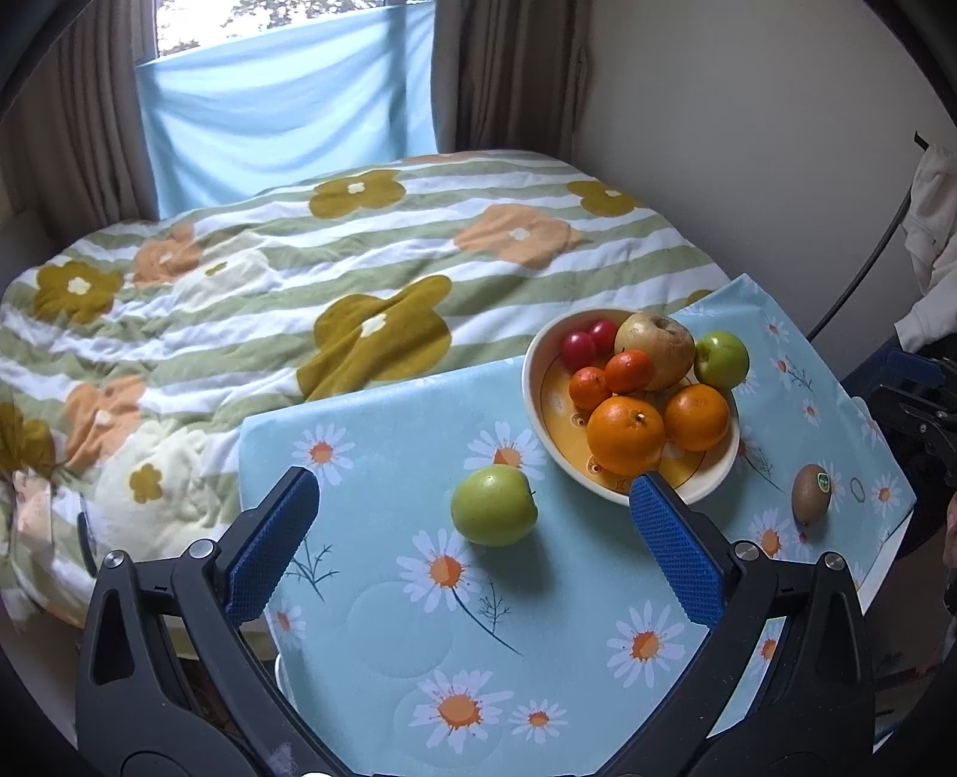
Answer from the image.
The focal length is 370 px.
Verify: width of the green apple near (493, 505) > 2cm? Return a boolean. true
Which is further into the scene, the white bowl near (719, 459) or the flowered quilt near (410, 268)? Farther: the flowered quilt
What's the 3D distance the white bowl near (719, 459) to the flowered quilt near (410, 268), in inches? Just about 24.7in.
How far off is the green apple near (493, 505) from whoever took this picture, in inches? I'd estimate 8.1in.
